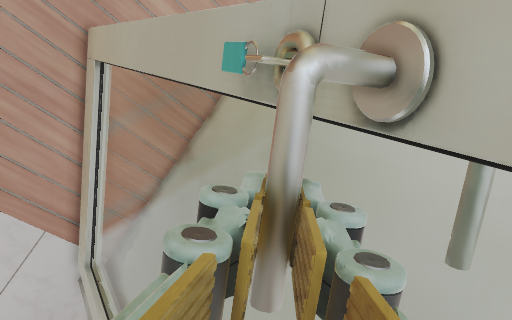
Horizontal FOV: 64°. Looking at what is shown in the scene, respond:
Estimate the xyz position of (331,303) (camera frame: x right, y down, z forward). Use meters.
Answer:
(0.023, 0.043, 0.123)

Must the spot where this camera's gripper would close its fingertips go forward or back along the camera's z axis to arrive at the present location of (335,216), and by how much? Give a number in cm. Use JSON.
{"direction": "back", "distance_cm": 3.5}

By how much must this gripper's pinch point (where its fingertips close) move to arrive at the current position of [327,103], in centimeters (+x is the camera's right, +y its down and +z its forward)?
(3.2, -6.2, 4.4)

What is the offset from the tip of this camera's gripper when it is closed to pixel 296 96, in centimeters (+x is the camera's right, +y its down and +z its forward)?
(0.6, -5.4, -3.0)

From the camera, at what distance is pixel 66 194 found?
1.126m

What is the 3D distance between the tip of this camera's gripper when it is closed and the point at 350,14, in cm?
12.0

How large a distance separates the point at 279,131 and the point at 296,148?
0.033 feet

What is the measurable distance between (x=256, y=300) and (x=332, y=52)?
116 mm

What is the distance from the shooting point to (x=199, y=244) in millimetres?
117

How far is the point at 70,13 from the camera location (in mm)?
1023

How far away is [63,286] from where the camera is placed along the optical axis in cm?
118.6

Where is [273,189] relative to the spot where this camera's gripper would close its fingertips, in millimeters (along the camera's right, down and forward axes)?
(-3, -16, -20)

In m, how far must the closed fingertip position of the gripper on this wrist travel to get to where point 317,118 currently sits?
0.097

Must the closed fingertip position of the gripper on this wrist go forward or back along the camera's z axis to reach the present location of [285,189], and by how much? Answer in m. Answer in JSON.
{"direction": "back", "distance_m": 0.021}

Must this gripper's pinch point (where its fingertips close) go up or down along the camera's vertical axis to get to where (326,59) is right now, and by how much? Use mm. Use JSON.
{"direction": "up", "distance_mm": 70}

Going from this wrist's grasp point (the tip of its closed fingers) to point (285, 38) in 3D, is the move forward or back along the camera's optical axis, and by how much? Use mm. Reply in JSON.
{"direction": "forward", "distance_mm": 68}

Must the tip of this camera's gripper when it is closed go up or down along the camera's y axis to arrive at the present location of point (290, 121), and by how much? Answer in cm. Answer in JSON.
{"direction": "up", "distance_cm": 4.4}

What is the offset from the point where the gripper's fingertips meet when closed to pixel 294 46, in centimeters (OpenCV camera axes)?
(1.4, -10.0, 6.2)

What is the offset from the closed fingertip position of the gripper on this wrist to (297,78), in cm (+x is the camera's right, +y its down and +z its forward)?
(0.6, -6.2, -3.1)
